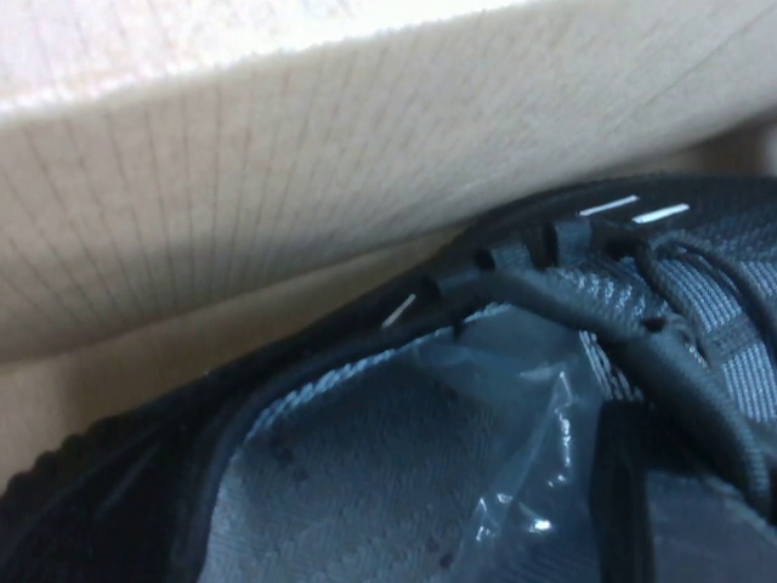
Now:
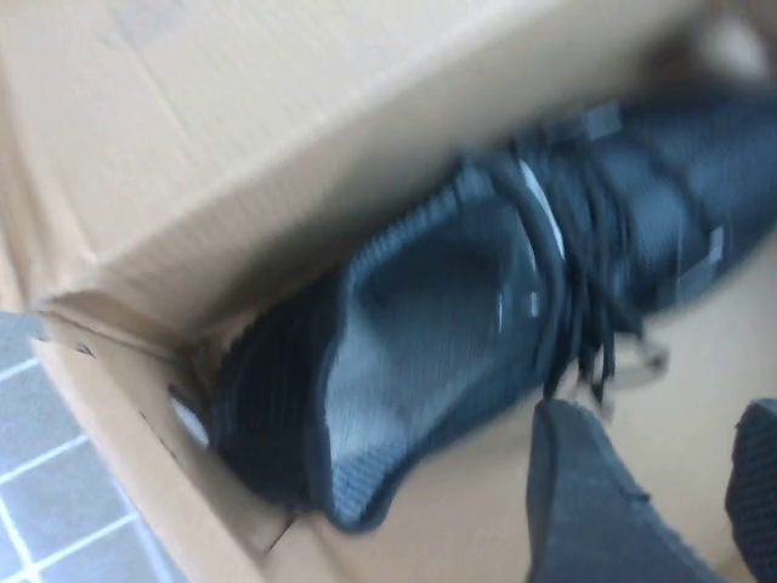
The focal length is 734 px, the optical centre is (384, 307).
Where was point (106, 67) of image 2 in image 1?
out of view
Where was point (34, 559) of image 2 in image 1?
out of view
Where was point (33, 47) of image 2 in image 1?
out of view
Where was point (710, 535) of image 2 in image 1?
out of view
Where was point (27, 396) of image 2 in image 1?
out of view
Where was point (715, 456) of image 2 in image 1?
out of view
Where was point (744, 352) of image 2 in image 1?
out of view
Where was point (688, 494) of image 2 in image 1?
out of view
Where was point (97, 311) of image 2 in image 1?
out of view
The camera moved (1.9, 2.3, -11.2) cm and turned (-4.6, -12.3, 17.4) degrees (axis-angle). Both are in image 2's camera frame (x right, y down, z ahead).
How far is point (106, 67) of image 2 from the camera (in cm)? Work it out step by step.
Match in image 1: out of view, so can't triangulate
Depth by eye ≈ 22.4 cm
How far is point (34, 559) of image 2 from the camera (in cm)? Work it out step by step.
Match in image 1: out of view, so can't triangulate
Depth by eye ≈ 31.5 cm
